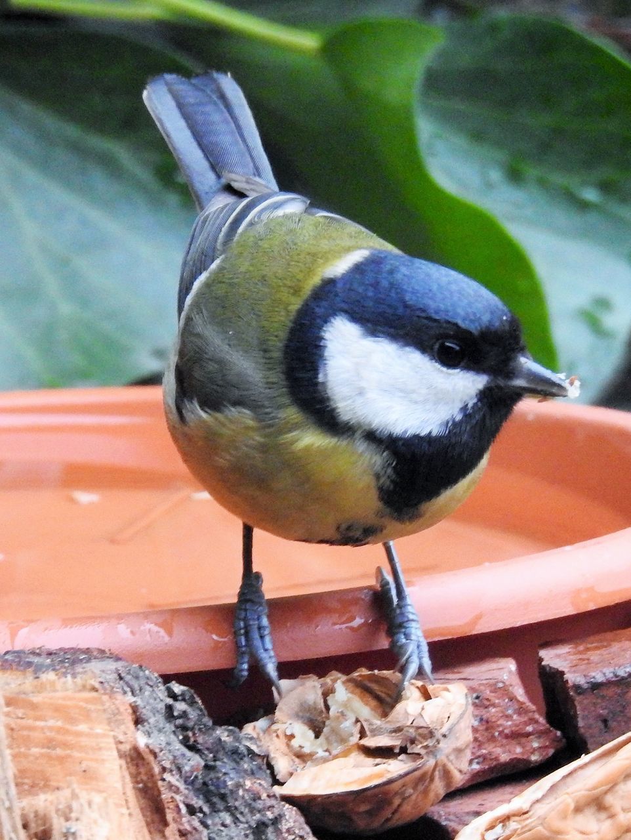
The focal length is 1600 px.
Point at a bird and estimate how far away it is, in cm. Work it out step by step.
Pixel: (324, 369)
Endpoints: (202, 75), (429, 680)
Size in the image = √((429 - 202)² + (680 - 75)²) = 646 px
Real size ≈ 12.5 cm
Depth = focal length · real size / size in the image = 1600 · 12.5 / 646 = 31.0 cm
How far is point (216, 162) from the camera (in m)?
0.44
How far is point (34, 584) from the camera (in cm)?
35.5
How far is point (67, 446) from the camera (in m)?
0.43
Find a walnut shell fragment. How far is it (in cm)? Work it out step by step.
Pixel: (366, 747)
Endpoints: (264, 751), (471, 743)
Size in the image = √((471 - 264)² + (751 - 743)²) = 207 px
Real size ≈ 3.4 cm
Depth = focal length · real size / size in the image = 1600 · 3.4 / 207 = 26.3 cm
